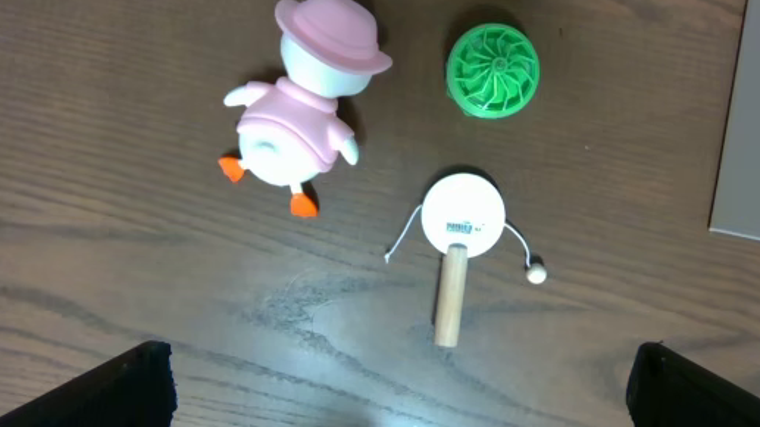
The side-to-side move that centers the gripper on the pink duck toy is 5.1 cm left.
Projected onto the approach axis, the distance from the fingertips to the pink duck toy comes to 16.2 cm.
